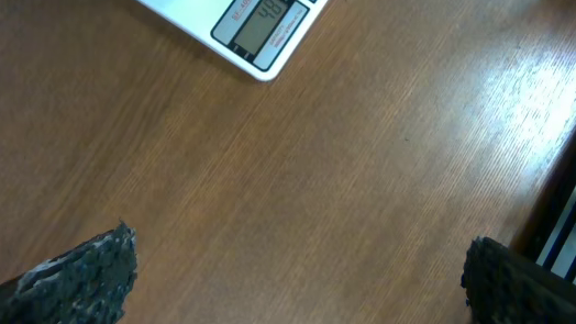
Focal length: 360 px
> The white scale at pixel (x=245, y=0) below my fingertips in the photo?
No.
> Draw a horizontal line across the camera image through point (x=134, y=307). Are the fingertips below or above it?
In the camera image, the fingertips are above point (x=134, y=307).
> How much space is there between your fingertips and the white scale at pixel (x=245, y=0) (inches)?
Something like 9.8 in.
